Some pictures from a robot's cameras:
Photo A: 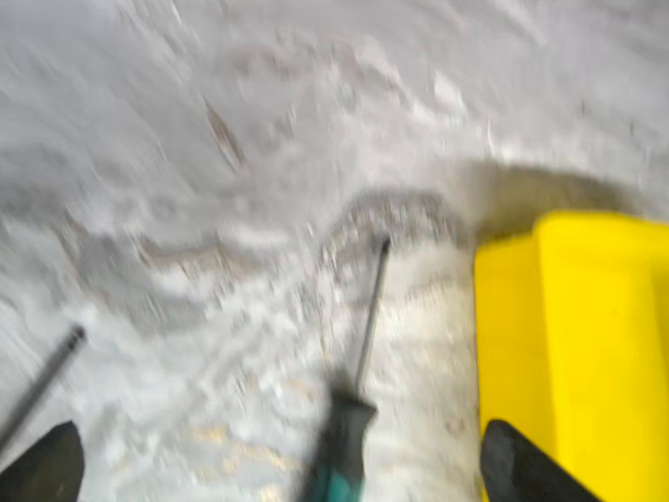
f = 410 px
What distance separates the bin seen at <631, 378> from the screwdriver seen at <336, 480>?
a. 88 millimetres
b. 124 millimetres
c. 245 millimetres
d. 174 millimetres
c
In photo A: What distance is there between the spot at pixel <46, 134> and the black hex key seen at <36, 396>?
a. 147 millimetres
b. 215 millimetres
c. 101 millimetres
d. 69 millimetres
a
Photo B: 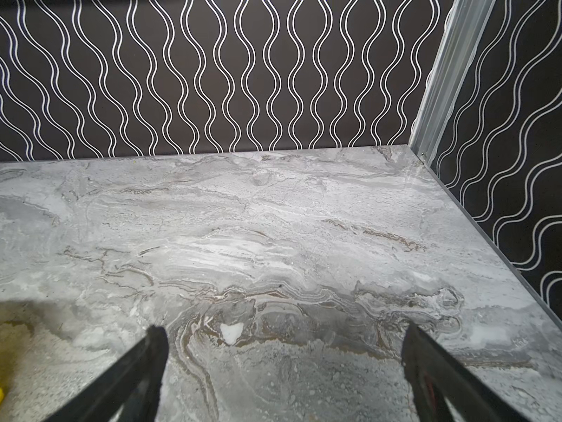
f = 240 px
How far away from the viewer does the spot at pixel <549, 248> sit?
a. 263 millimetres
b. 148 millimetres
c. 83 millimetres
a
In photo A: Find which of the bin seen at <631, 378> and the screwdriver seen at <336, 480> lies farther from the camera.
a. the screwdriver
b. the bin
b
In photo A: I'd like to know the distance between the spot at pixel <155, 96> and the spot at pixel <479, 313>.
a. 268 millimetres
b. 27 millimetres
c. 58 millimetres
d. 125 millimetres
a
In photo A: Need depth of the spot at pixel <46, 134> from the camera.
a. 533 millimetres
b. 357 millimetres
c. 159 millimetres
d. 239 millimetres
d
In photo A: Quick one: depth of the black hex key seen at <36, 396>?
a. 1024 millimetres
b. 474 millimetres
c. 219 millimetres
c
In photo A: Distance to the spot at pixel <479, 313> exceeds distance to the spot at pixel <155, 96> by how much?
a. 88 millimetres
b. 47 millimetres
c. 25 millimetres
b
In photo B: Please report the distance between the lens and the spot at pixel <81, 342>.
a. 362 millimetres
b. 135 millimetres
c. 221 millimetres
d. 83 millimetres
c
